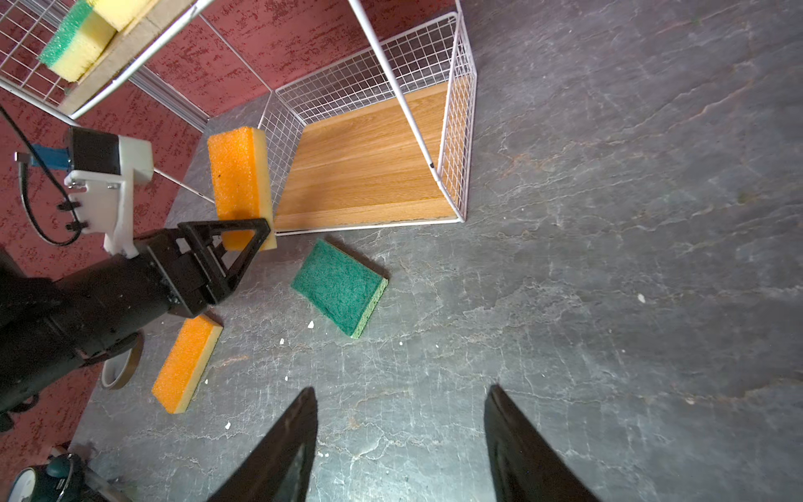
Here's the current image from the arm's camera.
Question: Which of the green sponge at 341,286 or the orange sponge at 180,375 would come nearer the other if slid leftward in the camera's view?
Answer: The green sponge.

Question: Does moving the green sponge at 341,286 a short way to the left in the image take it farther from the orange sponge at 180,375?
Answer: No.

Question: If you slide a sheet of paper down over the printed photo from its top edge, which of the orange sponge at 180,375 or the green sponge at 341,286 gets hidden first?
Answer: The green sponge.

